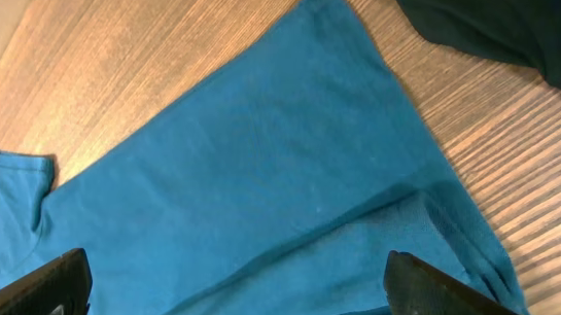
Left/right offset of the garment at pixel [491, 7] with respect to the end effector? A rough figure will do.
0.16 metres right, roughly.
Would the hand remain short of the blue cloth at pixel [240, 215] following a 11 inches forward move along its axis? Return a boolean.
False
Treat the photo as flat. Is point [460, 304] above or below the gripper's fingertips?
Point [460, 304] appears below the gripper's fingertips in the photo.
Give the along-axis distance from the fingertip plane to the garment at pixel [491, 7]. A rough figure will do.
Roughly 0.16 metres.
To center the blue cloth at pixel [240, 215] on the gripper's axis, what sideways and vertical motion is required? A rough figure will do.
You'd move 0.01 metres left and 0.12 metres down.
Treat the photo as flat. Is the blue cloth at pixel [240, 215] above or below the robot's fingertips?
The blue cloth at pixel [240, 215] appears above the robot's fingertips in the photo.
